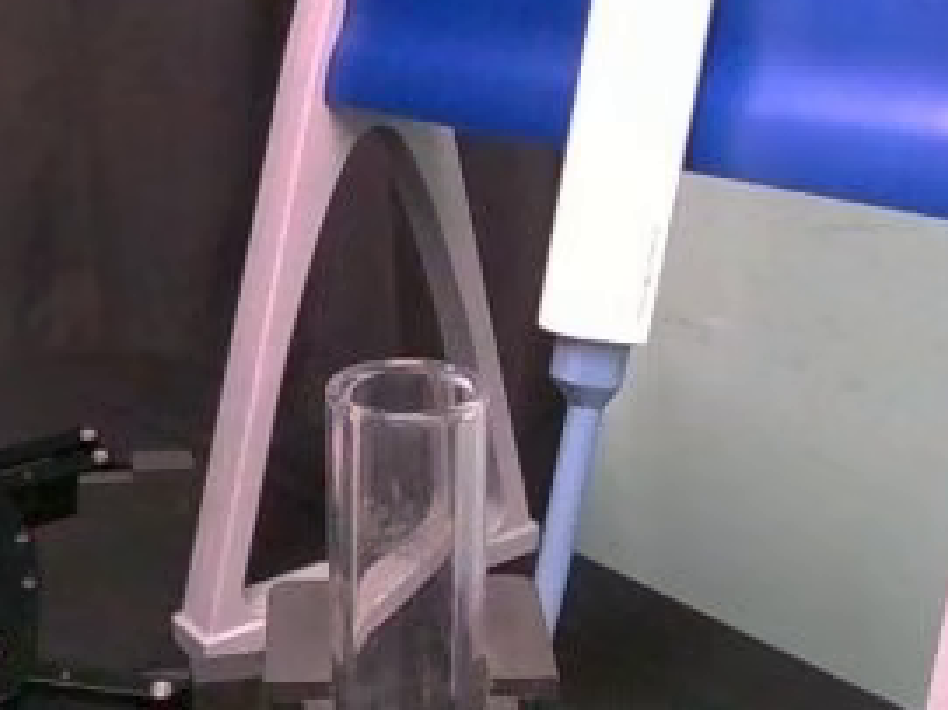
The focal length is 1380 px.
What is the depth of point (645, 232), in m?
0.35
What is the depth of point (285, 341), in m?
0.52
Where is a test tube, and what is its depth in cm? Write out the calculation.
Location: (428, 459)
Endpoints: (333, 632), (480, 630)
Size in pixels = sqrt((480 - 333)^2 + (632 - 630)^2) = 147 px
Real size: about 1.5 cm
Depth = focal length * real size / size in pixels = 1380 * 1.5 / 147 = 14.1 cm
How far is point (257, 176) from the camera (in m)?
0.87
